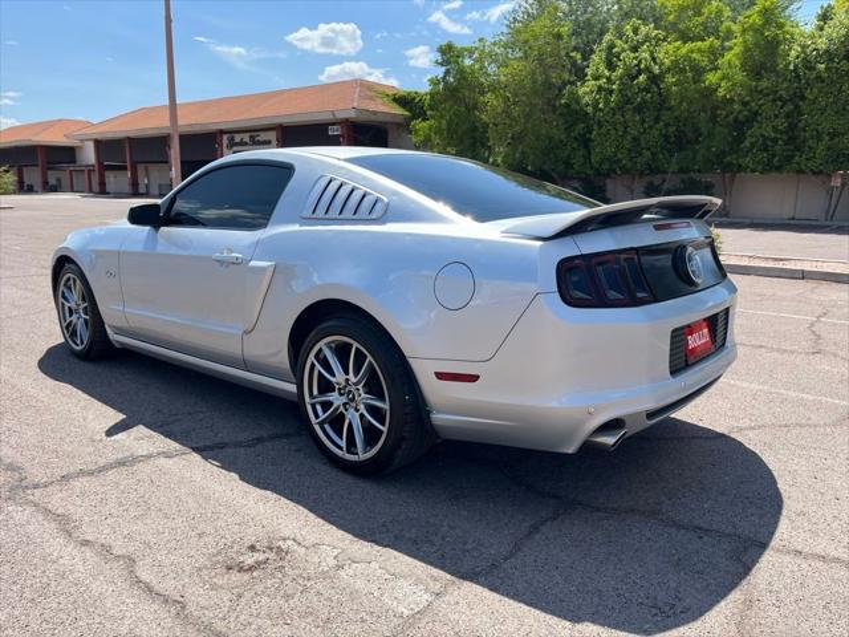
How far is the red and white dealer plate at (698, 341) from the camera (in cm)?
323.0
